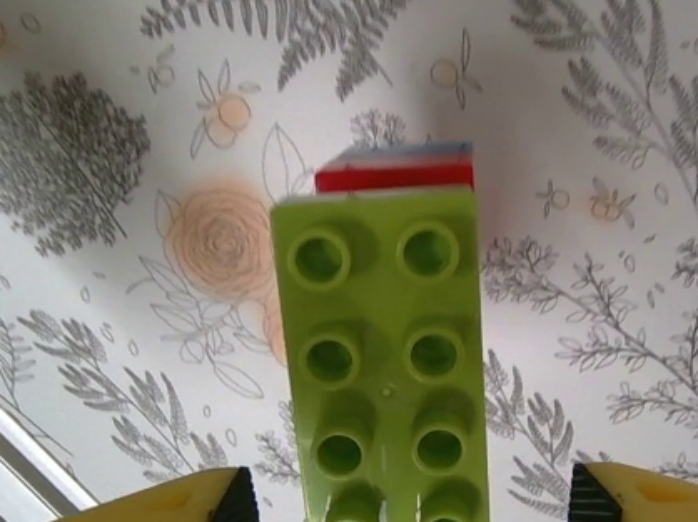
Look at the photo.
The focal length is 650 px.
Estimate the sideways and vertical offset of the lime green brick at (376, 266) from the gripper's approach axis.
To center the lime green brick at (376, 266) on the tool axis, the gripper moves 0.006 meters left and 0.026 meters up.
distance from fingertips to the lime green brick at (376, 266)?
Around 0.034 meters to the lime green brick at (376, 266).
